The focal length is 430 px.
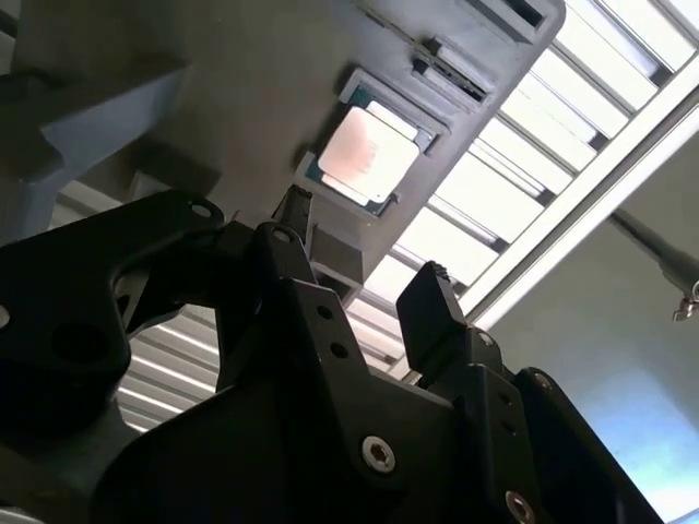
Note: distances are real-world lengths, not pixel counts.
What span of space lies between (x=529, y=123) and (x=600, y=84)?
0.039m

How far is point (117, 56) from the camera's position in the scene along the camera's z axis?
0.681ft

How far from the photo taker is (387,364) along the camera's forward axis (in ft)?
1.078

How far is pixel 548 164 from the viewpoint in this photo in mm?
246

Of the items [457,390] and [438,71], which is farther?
[438,71]

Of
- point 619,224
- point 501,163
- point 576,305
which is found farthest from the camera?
point 576,305

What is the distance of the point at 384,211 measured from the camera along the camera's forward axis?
0.241m

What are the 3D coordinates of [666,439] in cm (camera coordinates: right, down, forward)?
(129.9, 72.9, 174.6)

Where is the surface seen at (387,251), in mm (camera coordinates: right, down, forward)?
(24, -6, 267)

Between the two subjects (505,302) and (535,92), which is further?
(505,302)

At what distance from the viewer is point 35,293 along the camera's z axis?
0.064 metres

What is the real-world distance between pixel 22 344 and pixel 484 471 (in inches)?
2.80

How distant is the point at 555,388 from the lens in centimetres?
11.0

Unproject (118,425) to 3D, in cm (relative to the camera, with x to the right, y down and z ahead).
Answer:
(-3.4, 2.4, 6.4)

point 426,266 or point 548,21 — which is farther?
point 548,21

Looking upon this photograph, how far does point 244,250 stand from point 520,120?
0.190 meters

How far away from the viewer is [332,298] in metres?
0.092

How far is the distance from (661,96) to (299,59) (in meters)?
0.191

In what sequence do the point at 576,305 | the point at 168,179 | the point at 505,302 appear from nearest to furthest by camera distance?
the point at 168,179
the point at 505,302
the point at 576,305

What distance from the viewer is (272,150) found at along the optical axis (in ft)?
0.763

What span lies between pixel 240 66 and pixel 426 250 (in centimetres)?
15.0

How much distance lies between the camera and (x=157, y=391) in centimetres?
34.0

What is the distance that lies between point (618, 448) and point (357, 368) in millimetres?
2172
